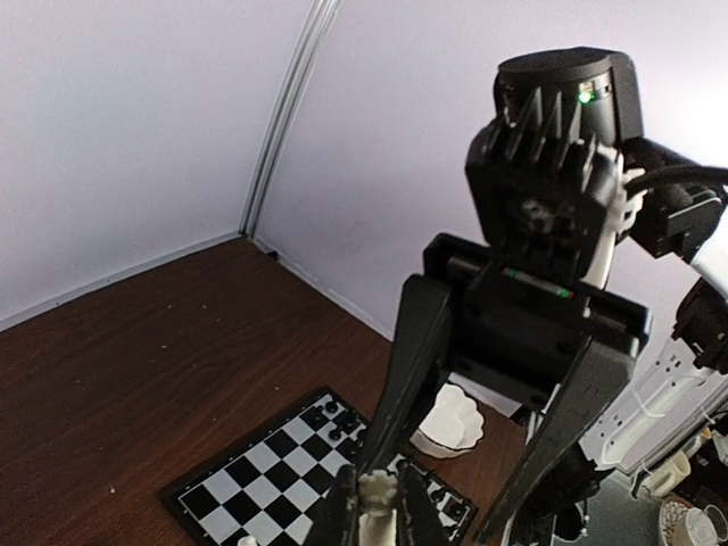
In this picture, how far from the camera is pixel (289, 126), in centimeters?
73.2
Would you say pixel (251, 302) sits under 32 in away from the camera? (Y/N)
Y
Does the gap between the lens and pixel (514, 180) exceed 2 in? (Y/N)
Y
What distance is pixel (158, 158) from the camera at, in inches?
20.6
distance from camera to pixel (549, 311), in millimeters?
127
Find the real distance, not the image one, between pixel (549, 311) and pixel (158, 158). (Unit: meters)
0.605
